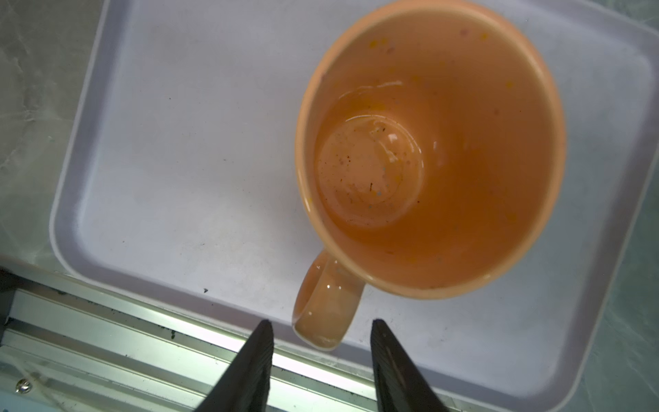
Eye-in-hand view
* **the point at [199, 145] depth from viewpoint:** 16.2 centimeters
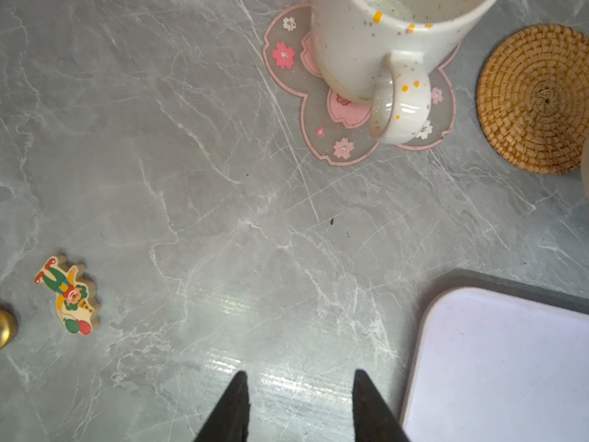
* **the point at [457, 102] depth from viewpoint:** 21.8 centimeters
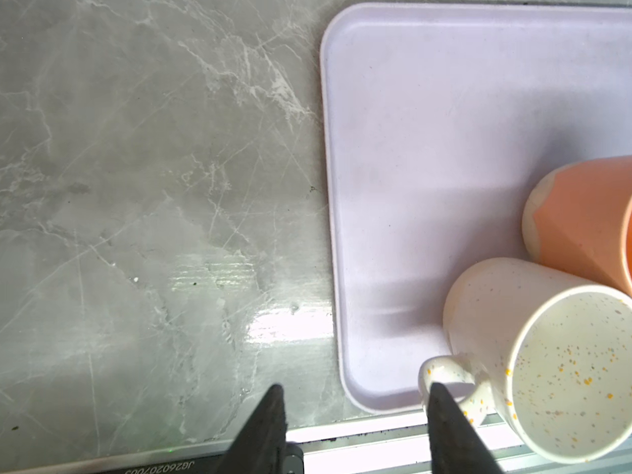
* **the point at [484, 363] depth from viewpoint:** 18.2 centimeters
